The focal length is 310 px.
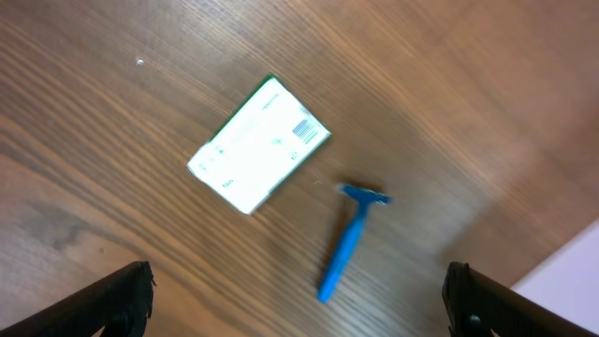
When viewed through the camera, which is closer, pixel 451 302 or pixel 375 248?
pixel 451 302

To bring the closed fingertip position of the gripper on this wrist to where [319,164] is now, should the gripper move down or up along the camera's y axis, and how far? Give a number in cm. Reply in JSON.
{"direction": "up", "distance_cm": 3.7}

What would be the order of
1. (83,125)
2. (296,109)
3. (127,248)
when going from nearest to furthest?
(296,109)
(83,125)
(127,248)

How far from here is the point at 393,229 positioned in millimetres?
256

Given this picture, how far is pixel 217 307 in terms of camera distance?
279 millimetres

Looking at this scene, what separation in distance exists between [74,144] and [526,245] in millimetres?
380

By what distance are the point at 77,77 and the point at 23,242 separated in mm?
154

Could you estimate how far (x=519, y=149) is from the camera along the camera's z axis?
0.23 metres

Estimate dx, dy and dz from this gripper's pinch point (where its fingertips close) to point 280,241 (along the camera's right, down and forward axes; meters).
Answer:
(-0.016, 0.028, 0.162)

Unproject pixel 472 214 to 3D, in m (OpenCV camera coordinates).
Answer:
(0.144, 0.038, 0.252)

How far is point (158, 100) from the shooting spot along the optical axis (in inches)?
8.56

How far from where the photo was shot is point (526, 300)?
0.220 feet

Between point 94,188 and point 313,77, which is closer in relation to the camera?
point 313,77

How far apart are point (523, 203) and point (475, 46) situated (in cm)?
13.7

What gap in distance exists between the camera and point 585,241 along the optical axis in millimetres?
262

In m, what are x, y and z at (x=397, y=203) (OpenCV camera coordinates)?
(0.079, 0.028, 0.248)

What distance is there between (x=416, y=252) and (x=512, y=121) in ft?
0.42

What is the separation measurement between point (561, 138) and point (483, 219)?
8.5 cm

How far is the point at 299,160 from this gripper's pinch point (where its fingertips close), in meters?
0.12

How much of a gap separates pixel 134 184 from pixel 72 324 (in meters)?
0.20

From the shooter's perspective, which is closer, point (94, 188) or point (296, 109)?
point (296, 109)

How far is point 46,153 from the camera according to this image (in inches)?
9.01

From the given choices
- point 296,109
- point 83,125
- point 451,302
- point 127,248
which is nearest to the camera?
point 451,302

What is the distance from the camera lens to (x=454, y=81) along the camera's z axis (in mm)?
217

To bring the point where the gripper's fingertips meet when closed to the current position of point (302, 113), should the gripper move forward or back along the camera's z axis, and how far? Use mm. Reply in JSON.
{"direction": "forward", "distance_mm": 101}

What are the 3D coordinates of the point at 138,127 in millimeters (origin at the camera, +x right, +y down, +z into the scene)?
(-119, -31, 224)

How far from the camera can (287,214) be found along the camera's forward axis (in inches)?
9.82
